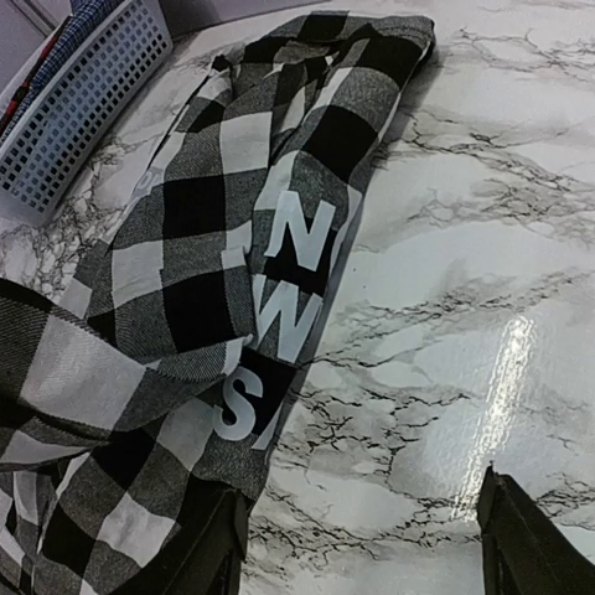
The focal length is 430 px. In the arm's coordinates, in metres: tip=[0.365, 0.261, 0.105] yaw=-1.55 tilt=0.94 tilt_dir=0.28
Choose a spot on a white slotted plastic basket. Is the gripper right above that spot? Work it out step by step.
White slotted plastic basket: at (37, 161)
Going straight down, the gripper lands at: (421, 496)
Gap right in the picture ≈ -0.342 m
Gap up in the picture ≈ 0.278 m
Picture right, in the arm's axes = (cos(yaw), sin(yaw)) = (cos(-1.55), sin(-1.55)) = (0.021, -1.000)
Picture up, in the arm's axes = (-sin(yaw), cos(yaw)) = (1.000, 0.021)
Move = gap right × picture right + gap up × picture up = -0.342 × (0.021, -1.000) + 0.278 × (1.000, 0.021) = (0.271, 0.348) m
Goal = tip + move = (0.365, 0.261) + (0.271, 0.348) = (0.636, 0.609) m
Length of the move = √(0.271² + 0.348²) = 0.441 m
Lined up (within 0.02 m)? 0.441 ≥ 0.02, so no
